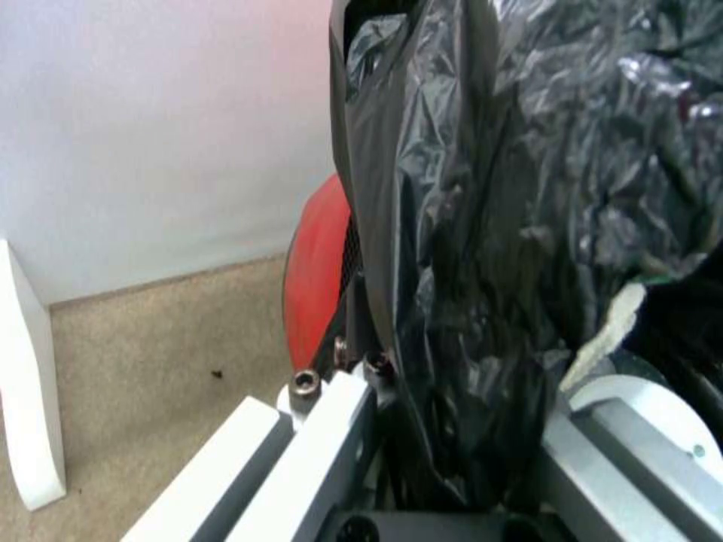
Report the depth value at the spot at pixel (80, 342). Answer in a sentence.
Measured from the camera, the spot at pixel (80, 342) is 0.379 m away.
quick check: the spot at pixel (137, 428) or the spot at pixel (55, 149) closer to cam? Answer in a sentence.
The nearer to the camera, of the spot at pixel (137, 428) and the spot at pixel (55, 149), is the spot at pixel (55, 149).
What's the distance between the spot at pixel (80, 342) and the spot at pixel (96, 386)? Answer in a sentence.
Taking depth into account, the spot at pixel (80, 342) and the spot at pixel (96, 386) are 0.041 m apart.
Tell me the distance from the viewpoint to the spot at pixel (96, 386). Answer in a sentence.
Seen from the camera, the spot at pixel (96, 386) lies at a depth of 0.369 m.
